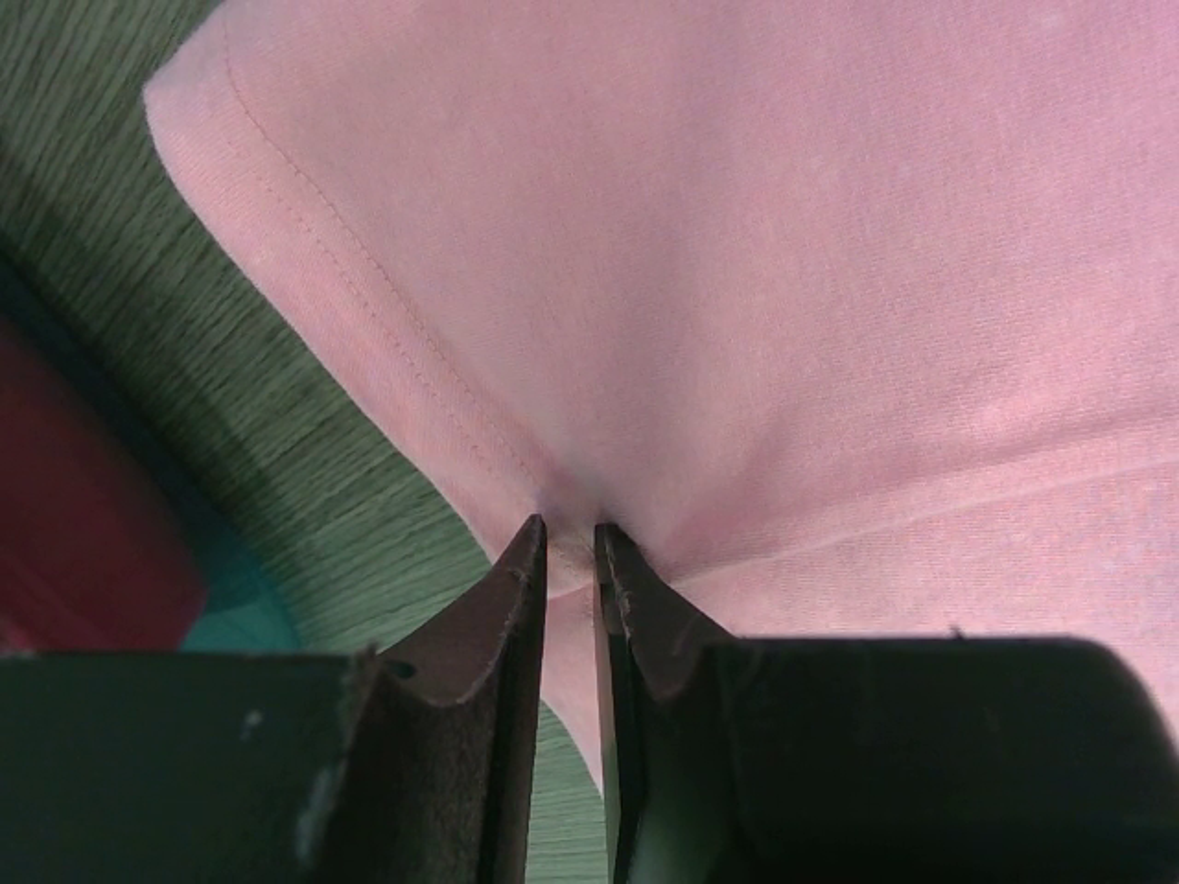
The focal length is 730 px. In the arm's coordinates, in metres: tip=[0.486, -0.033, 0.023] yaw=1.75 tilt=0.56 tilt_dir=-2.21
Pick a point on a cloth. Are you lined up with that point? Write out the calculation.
Cloth: at (793, 290)
Going straight down, the gripper lands at: (586, 519)
Gap right in the picture ≈ 0.036 m
Gap up in the picture ≈ 0.054 m
Picture right, in the arm's axes = (cos(yaw), sin(yaw)) = (cos(1.75), sin(1.75)) = (-0.178, 0.984)
Picture up, in the arm's axes = (-sin(yaw), cos(yaw)) = (-0.984, -0.178)
Move = gap right * picture right + gap up * picture up = 0.036 * (-0.178, 0.984) + 0.054 * (-0.984, -0.178) = (-0.060, 0.026) m
Goal = tip + move = (0.486, -0.033) + (-0.060, 0.026) = (0.426, -0.007) m
Distance to move = sqrt((-0.060)^2 + 0.026^2) = 0.065 m
Lined up (within 0.02 m)? 0.065 >= 0.02, so no
